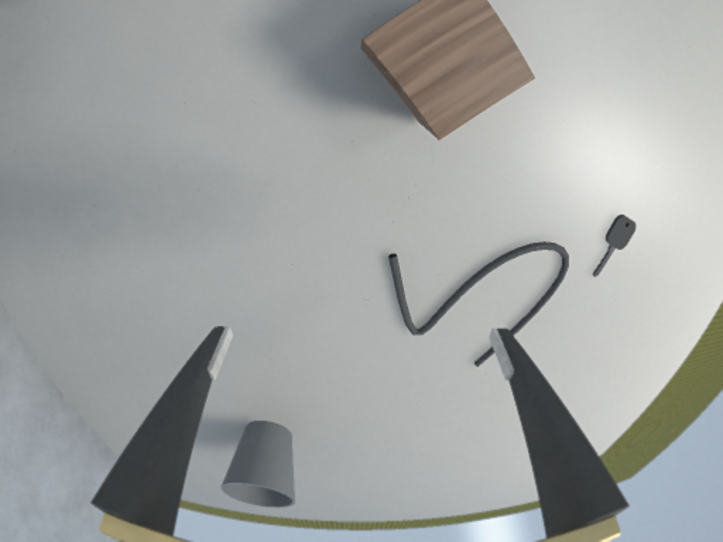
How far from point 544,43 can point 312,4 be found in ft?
0.420

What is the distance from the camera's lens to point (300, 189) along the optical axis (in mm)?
191

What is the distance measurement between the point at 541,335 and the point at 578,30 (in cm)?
23.7

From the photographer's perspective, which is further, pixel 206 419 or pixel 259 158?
pixel 206 419

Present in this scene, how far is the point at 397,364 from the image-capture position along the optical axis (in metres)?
0.276

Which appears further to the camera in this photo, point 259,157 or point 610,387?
point 610,387

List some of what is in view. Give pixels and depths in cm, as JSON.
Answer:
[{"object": "block", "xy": [448, 61], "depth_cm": 10.9}, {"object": "cup", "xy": [263, 466], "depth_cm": 27.7}, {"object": "key", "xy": [617, 237], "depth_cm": 20.5}]

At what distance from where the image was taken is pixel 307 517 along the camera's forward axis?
553 mm

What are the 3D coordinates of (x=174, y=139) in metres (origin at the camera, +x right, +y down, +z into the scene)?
(-0.112, -0.079, 0.170)

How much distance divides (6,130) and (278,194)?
0.252 meters

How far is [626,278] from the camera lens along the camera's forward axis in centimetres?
23.0

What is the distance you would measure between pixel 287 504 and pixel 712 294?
0.546 meters

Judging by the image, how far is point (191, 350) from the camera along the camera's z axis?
0.881 feet

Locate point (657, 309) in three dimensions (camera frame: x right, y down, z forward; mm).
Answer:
(306, 40, 253)

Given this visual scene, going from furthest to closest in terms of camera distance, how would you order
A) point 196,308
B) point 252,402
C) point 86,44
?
point 252,402, point 196,308, point 86,44

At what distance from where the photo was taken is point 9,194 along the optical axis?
0.574 ft

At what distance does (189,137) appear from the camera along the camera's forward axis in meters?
0.170

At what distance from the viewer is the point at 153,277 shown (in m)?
0.225
